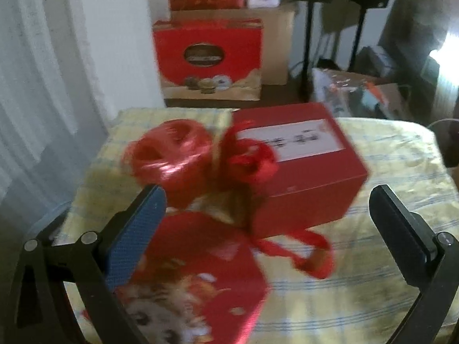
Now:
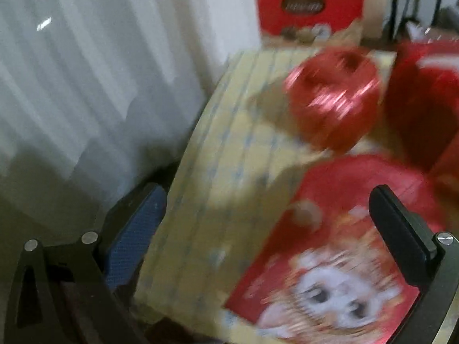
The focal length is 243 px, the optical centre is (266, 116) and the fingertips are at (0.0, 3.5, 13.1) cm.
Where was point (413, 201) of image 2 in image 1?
[229, 260]
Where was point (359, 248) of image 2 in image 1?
[175, 290]
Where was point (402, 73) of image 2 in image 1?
[227, 143]
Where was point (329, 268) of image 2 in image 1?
[149, 301]
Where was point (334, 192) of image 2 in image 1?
[160, 243]
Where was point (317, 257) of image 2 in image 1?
[141, 290]
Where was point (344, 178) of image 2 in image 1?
[169, 233]
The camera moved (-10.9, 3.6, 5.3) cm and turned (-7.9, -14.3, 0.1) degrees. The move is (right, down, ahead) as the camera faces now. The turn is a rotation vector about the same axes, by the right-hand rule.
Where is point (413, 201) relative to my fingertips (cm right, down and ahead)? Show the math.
In image 1: (229, 260)
Lens distortion: too large to triangulate
Depth by eye: about 17.4 cm
Right of the camera: about 12.7 cm
Down from the camera: about 7.4 cm
Offset = (right, down, depth) - fingertips = (12.7, 7.4, 17.4) - (0.0, 3.5, 13.1) = (12.7, 3.9, 4.3) cm
Between the fingers? no
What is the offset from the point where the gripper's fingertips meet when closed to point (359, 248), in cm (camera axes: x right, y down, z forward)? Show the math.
In image 1: (175, 290)
Lens distortion: too large to triangulate
Depth by eye: about 15.7 cm
Right of the camera: about 7.1 cm
Down from the camera: about 10.2 cm
Offset = (right, down, depth) - fingertips = (7.1, 10.2, 15.7) - (0.0, 3.5, 13.1) = (7.1, 6.7, 2.6) cm
Between the fingers? no
